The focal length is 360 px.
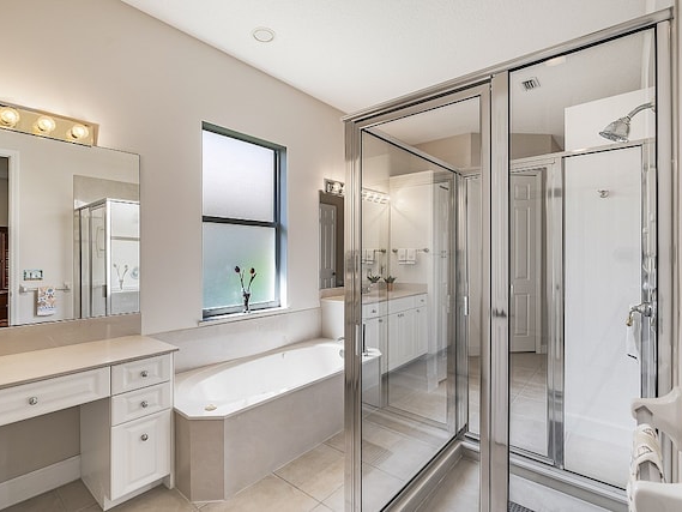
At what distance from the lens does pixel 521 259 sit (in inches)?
57.5

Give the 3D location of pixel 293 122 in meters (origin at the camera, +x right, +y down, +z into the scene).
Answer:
(-0.48, -1.33, 3.58)

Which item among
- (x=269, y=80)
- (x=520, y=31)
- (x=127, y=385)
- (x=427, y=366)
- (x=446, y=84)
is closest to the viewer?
(x=446, y=84)

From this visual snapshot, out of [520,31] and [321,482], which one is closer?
[321,482]

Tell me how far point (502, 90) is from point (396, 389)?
5.07ft

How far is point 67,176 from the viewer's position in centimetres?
211

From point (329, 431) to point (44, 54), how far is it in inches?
120

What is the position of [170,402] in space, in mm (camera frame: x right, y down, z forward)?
(-985, 844, 2044)

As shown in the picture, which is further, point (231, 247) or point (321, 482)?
point (231, 247)

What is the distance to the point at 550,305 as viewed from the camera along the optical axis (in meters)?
1.80

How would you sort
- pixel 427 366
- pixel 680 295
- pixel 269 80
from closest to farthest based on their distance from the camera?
pixel 680 295 → pixel 427 366 → pixel 269 80

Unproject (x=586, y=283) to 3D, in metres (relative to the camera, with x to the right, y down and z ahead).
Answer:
(1.22, 0.14, 1.81)

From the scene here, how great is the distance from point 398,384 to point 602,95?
1.65 meters

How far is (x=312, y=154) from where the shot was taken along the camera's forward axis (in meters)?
3.80

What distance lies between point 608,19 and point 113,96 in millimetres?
3451

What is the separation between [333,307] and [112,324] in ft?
6.87

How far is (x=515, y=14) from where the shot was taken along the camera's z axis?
98.9 inches

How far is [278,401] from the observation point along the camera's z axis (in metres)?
2.27

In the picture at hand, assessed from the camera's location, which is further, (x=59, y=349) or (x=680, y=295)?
(x=59, y=349)

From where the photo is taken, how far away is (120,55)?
2353mm

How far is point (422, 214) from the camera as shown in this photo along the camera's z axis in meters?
2.13

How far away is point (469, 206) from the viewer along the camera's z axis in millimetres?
1897

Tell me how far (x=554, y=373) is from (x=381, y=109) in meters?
1.60
